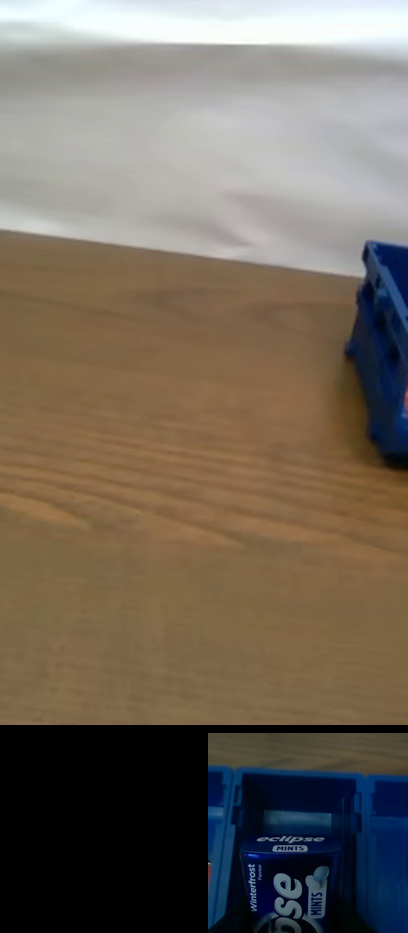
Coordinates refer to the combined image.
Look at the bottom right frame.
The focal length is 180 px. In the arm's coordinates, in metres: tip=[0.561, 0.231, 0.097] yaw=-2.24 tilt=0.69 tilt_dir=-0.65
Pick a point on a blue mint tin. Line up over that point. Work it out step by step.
Blue mint tin: at (288, 883)
Where the gripper would land: (296, 890)
Gap right in the image ≈ -0.003 m
Gap up in the image ≈ 0.007 m
Image right, in the arm's axes = (cos(yaw), sin(yaw)) = (cos(-2.24), sin(-2.24)) = (-0.620, -0.784)
Image up, in the arm's axes = (-sin(yaw), cos(yaw)) = (0.784, -0.620)
Move = gap right × image right + gap up × image up = -0.003 × (-0.620, -0.784) + 0.007 × (0.784, -0.620) = (0.007, -0.002) m
New position = tip + move = (0.561, 0.231) + (0.007, -0.002) = (0.568, 0.229) m
Distance to move = √(0.007² + (-0.002)²) = 0.007 m
Lined up to begin with (within 0.02 m)? 0.007 < 0.02, so yes
